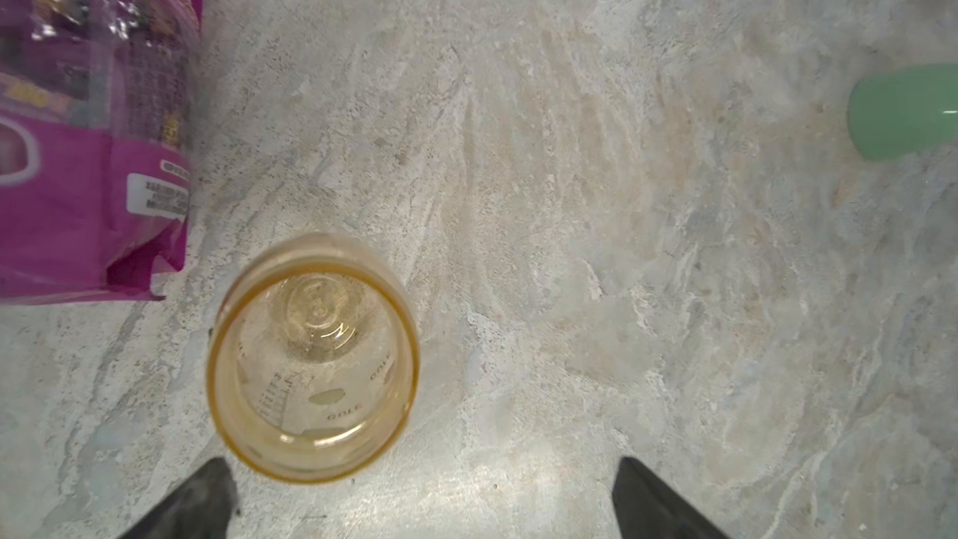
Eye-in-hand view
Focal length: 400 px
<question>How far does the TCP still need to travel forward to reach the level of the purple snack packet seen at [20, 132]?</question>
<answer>about 2.3 in</answer>
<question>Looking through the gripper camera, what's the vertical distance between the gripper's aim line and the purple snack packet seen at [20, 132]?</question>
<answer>up by 2.5 in</answer>
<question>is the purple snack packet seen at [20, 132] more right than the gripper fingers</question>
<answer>no</answer>
